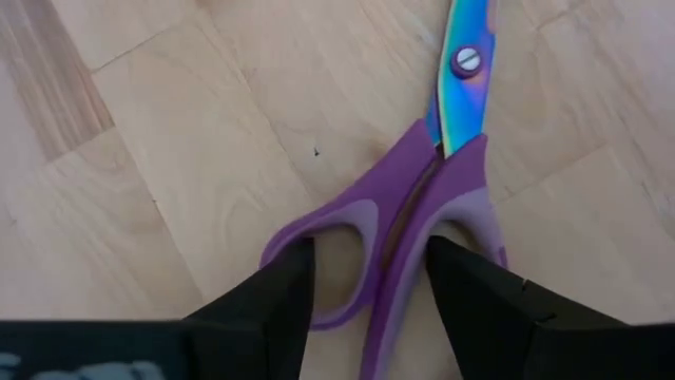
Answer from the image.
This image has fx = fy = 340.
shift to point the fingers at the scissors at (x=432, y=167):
1.7 centimeters to the right, then 2.7 centimeters up
